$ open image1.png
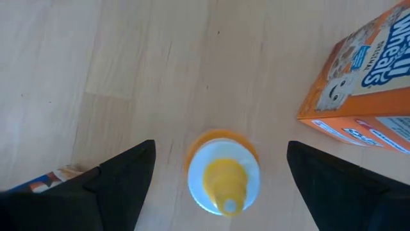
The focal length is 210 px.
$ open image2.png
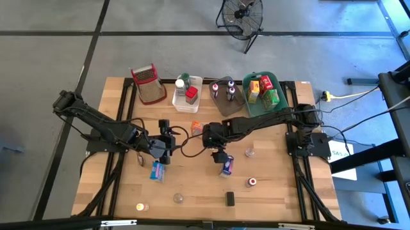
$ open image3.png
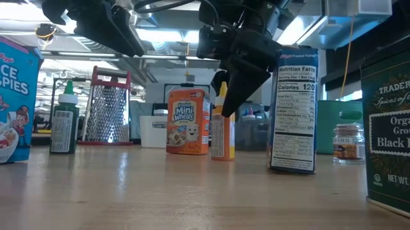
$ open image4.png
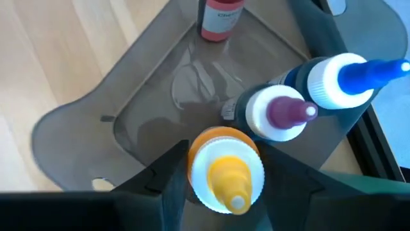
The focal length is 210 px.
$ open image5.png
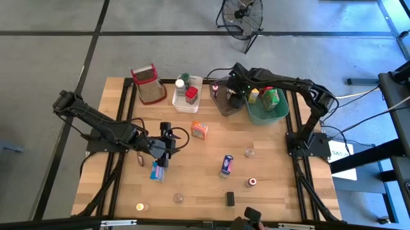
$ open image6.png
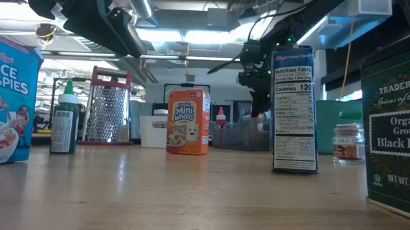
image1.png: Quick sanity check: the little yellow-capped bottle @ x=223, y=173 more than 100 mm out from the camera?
nope
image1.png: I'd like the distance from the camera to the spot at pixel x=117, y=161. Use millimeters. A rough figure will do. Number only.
79
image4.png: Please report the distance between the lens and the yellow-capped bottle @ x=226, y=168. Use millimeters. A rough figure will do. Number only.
72
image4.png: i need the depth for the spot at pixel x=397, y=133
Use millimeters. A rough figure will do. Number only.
200
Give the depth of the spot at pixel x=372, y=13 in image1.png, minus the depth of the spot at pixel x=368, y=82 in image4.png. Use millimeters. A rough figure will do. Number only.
81
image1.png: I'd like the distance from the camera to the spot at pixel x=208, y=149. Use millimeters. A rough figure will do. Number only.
77
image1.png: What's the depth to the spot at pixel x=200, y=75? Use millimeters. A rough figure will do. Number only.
173
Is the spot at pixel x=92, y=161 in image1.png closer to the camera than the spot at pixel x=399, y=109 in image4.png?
yep
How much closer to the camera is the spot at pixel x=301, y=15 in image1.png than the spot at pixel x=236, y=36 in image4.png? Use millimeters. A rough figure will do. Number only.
28
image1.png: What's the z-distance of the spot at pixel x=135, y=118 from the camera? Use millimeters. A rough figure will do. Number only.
174
